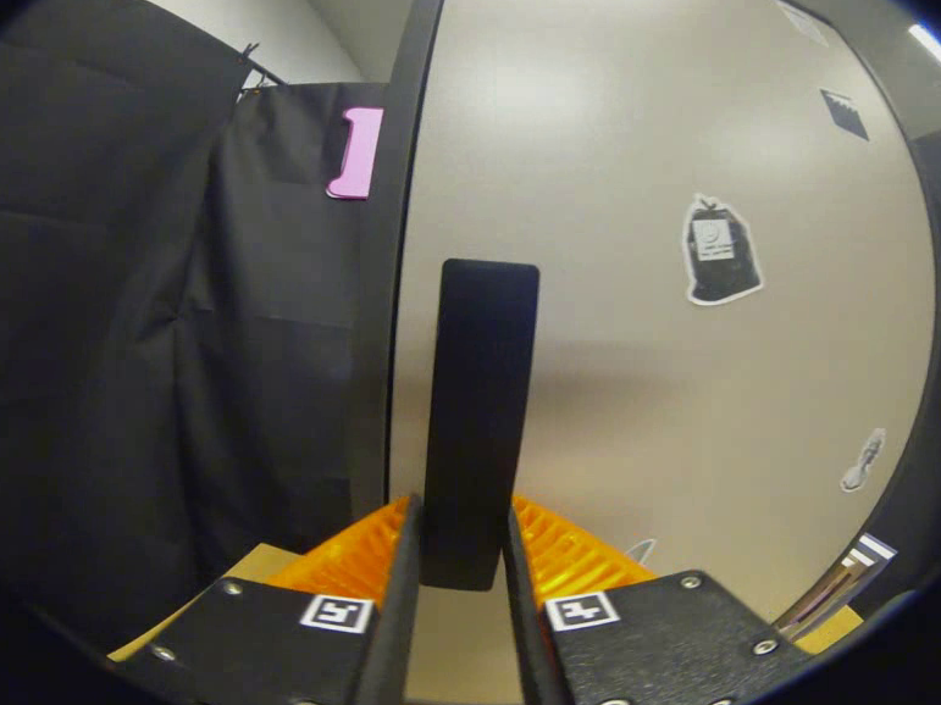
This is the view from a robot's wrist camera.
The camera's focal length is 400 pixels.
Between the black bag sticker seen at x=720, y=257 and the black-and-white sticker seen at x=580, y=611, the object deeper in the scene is the black bag sticker.
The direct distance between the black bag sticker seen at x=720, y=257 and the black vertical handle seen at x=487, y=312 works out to 9.7 cm.
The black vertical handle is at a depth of 11.7 cm.
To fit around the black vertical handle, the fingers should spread 2.9 cm.
